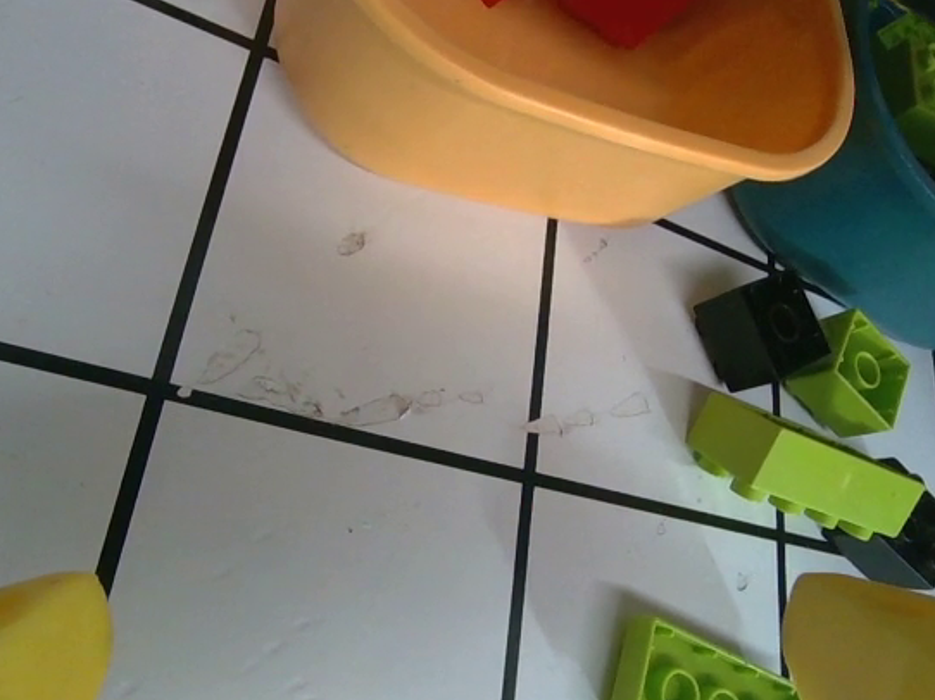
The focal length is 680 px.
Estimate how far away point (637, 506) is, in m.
0.204
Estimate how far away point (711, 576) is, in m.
0.209
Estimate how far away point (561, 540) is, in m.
0.189
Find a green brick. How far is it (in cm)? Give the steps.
Pixel: (780, 464)
Endpoints: (690, 427), (907, 518)
Size in pixels = sqrt((907 - 690)**2 + (518 - 427)**2) = 235 px
Actual size ~ 7.0 cm
Distance from the camera = focal length * actual size / size in pixels = 680 * 7.0 / 235 = 20.3 cm
